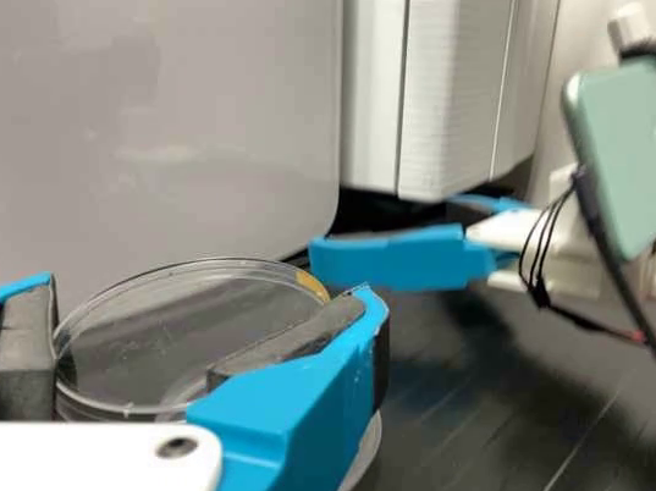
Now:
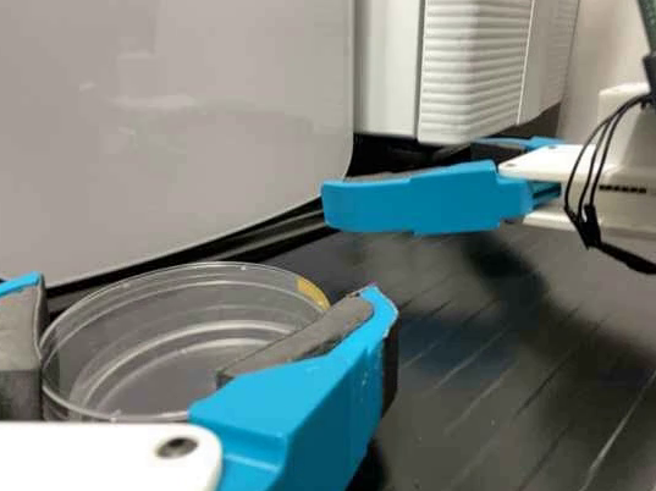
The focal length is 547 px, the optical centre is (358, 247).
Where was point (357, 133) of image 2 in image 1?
[342, 187]
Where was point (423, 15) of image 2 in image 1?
[404, 87]
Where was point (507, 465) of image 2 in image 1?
out of view
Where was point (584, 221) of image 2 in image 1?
[535, 287]
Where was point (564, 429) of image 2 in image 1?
[519, 465]
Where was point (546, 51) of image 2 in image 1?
[516, 113]
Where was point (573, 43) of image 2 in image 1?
[542, 103]
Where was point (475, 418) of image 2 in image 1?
[445, 456]
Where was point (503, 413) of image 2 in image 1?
[468, 451]
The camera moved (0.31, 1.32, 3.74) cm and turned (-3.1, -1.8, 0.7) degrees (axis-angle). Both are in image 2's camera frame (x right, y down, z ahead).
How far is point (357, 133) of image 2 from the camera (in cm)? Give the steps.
Match in image 1: (342, 187)
Lens distortion: small
With the camera's turn undone = (342, 187) rotated by (3.1, 1.8, -0.7) degrees = (358, 157)
Shift in y = 157 - 133 = 24 px
Pixels from centre = 157 - 247 = -90 px
Depth = (focal length * move down - pixels from centre * move ahead) / shift = (547 * 1.32 - (-90) * 3.74) / 24 = (722.04 - (-336.6)) / 24 = 1058.64 / 24 = 44.1 cm
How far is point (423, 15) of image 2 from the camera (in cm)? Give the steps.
Match in image 1: (404, 87)
Lens distortion: small
With the camera's turn undone = (404, 87) rotated by (3.1, 1.8, -0.7) degrees = (420, 53)
Shift in y = 53 - 15 = 38 px
Pixels from centre = 53 - 247 = -194 px
Depth = (focal length * move down - pixels from centre * move ahead) / shift = (547 * 1.32 - (-194) * 3.74) / 38 = (722.04 - (-725.56)) / 38 = 1447.6 / 38 = 38.1 cm
